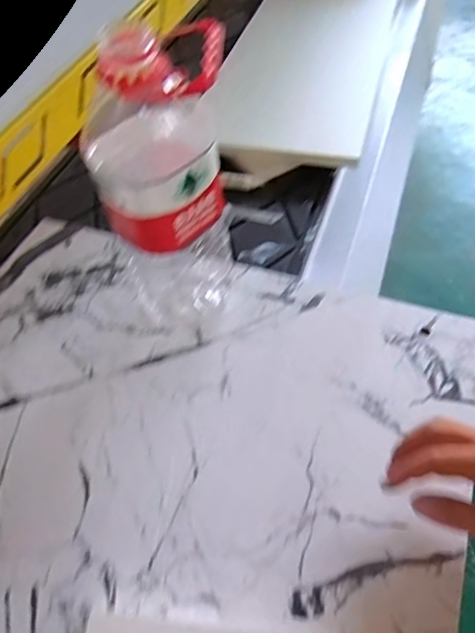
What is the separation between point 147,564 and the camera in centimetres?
41.2

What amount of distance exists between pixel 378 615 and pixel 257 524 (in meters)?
0.115

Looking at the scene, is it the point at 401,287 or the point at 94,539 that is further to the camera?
the point at 401,287

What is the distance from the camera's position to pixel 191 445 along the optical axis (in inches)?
18.60

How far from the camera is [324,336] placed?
0.537 m

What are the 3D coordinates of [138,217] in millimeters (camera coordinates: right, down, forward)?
(-82, -81, 402)

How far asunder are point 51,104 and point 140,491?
34.7 cm

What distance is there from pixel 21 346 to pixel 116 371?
0.406 ft

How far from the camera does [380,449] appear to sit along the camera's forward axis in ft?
1.502

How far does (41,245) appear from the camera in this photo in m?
0.668

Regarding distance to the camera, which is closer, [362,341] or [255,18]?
[362,341]

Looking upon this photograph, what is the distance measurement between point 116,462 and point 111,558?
0.085 meters

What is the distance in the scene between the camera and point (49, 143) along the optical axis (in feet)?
1.358

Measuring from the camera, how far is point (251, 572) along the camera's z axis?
1.327 ft

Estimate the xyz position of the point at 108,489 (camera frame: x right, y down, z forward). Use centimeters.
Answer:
(-12.0, 16.1, 45.5)

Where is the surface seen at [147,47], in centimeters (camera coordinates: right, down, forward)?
(-6.4, -19.2, 34.8)

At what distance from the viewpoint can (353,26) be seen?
1195 mm

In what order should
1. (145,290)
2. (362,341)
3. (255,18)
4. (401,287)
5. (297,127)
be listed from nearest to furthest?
(362,341), (145,290), (255,18), (297,127), (401,287)

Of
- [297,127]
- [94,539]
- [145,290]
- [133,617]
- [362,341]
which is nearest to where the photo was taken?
[133,617]

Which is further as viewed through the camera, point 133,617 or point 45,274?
point 45,274

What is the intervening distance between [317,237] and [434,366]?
0.240 meters

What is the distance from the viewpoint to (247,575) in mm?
403

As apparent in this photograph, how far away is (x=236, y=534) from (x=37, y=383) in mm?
269
